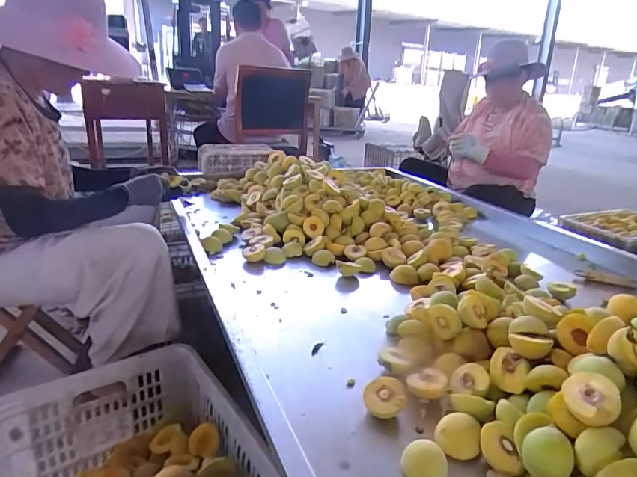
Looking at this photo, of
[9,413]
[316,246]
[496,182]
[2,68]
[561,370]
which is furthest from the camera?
[496,182]

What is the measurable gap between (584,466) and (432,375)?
0.782ft

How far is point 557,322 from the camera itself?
0.696 metres

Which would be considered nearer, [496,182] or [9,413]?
[9,413]

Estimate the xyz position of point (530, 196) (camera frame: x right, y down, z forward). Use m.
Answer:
(1.014, -0.202, 2.059)

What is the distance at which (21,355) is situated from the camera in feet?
4.294

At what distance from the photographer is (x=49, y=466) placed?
91.0 centimetres

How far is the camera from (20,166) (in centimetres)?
94.1

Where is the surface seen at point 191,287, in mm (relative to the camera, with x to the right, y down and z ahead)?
(-358, 137, 1292)

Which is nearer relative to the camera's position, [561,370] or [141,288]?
[561,370]

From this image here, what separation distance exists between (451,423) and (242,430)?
1.275 ft

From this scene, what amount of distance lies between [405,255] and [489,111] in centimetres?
129.5

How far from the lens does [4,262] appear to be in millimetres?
1031

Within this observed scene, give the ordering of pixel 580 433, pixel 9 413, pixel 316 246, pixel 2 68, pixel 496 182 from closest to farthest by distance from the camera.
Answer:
pixel 580 433, pixel 9 413, pixel 2 68, pixel 316 246, pixel 496 182

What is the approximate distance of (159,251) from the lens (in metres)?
1.042

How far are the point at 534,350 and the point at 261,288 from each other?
22.74 inches

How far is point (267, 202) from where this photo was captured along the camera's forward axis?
1.481m

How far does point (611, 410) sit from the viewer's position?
1.620ft

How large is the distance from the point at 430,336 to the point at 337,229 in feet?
1.887

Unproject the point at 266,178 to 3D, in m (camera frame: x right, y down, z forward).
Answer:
(-0.191, -0.224, 1.645)

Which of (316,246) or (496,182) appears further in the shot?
(496,182)

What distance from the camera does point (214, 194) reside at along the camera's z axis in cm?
170.1

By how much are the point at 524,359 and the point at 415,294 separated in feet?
1.067
